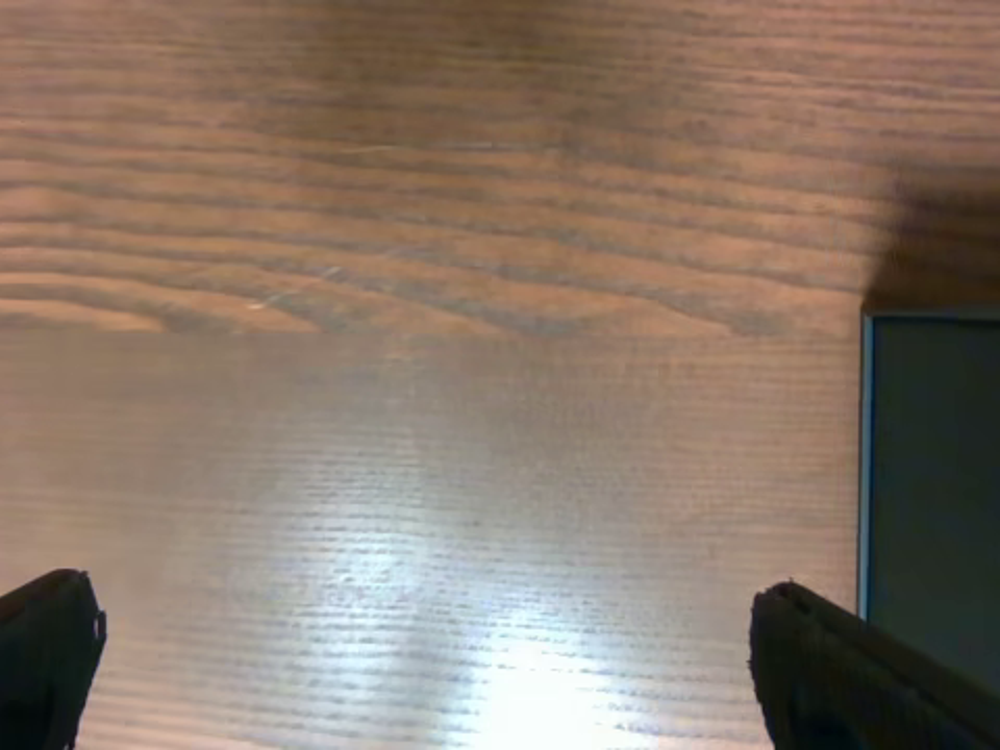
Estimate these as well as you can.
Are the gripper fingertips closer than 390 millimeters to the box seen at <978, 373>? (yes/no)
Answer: Yes.
